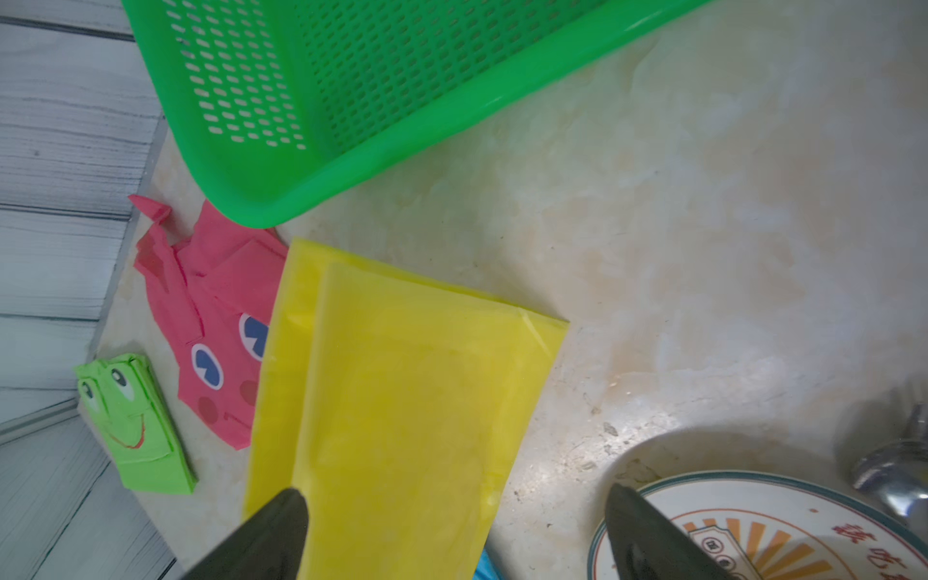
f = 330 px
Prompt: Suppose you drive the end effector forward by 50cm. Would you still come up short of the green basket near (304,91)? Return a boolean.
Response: False

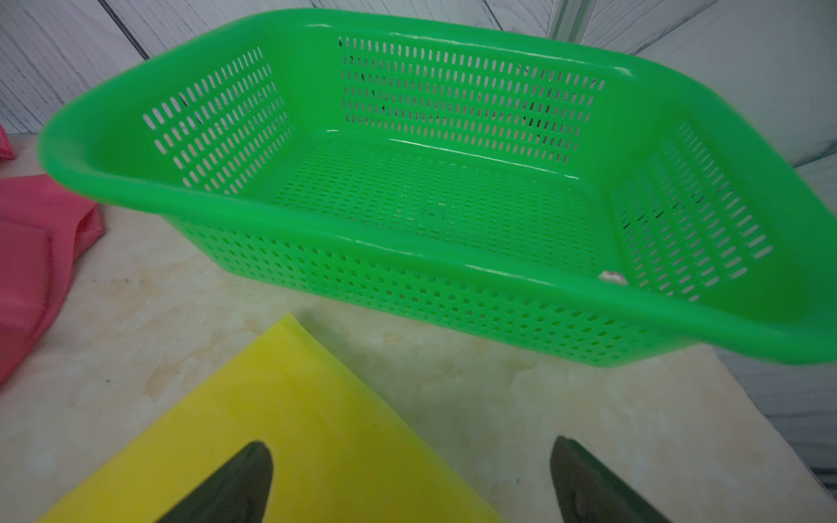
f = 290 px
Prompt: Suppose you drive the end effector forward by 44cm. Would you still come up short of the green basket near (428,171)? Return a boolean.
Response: False

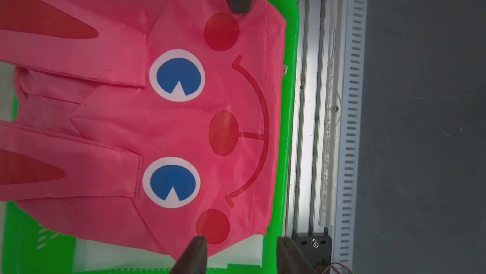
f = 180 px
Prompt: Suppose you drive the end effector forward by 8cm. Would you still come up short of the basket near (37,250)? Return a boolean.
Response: False

